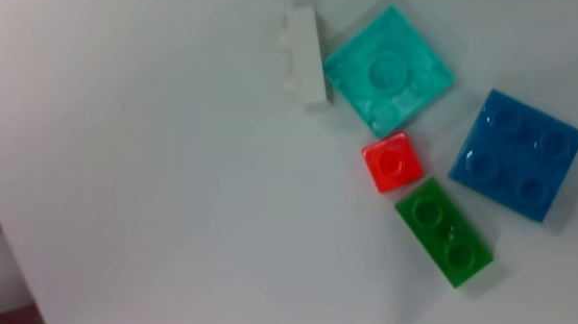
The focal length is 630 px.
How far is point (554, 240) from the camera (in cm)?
20.2
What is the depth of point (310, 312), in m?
0.21
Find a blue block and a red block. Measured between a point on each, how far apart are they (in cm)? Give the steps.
Blue block: at (518, 153), depth ≈ 19.7 cm
Red block: at (392, 164), depth ≈ 20.3 cm
Gap in the image plane ≈ 3.9 cm
Depth gap = 20.3 - 19.7 = 0.6 cm
Total distance = sqrt(gap in the image plane^2 + depth gap^2) = sqrt(3.9^2 + 0.6^2) = 3.9 cm
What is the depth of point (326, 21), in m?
0.22
